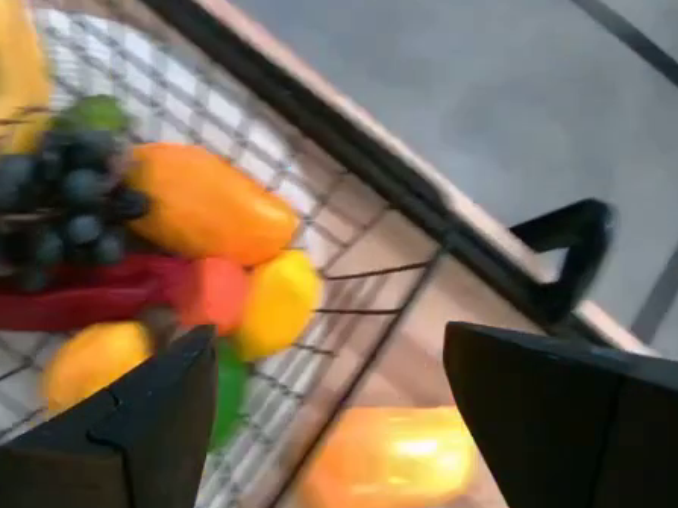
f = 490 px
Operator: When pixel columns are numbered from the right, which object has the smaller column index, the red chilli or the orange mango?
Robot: The orange mango
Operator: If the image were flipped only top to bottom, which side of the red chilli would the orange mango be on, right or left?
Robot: Right
